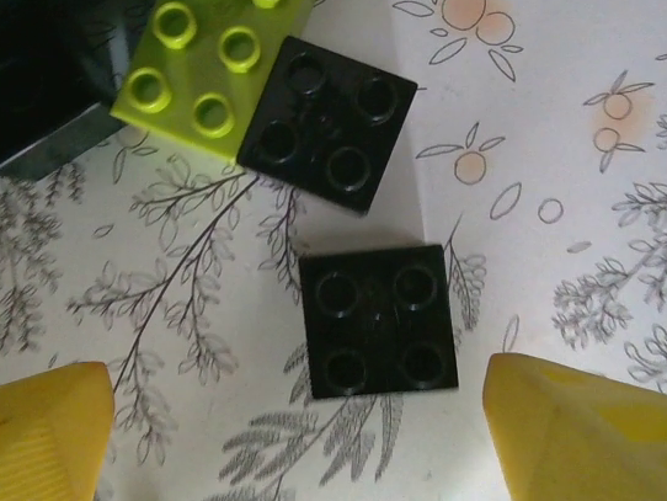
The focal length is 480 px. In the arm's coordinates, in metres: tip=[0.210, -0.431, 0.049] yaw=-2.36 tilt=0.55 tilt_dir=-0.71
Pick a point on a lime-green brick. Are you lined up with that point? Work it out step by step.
Lime-green brick: pixel (181, 88)
Going straight down, the gripper lands at: (299, 368)
Offset right in the picture ~ -0.026 m
Offset up in the picture ~ 0.064 m
Picture right, in the arm's axes = (cos(yaw), sin(yaw)) = (cos(-2.36), sin(-2.36)) = (-0.710, -0.704)
Picture up, in the arm's axes = (-sin(yaw), cos(yaw)) = (0.704, -0.710)
Move = offset right * picture right + offset up * picture up = -0.026 * (-0.710, -0.704) + 0.064 * (0.704, -0.710) = (0.064, -0.027) m
Target = tip + move = (0.210, -0.431) + (0.064, -0.027) = (0.274, -0.458) m
Distance to move = sqrt(0.064**2 + (-0.027)**2) = 0.069 m
Lined up (within 0.02 m)? 0.069 >= 0.02, so no
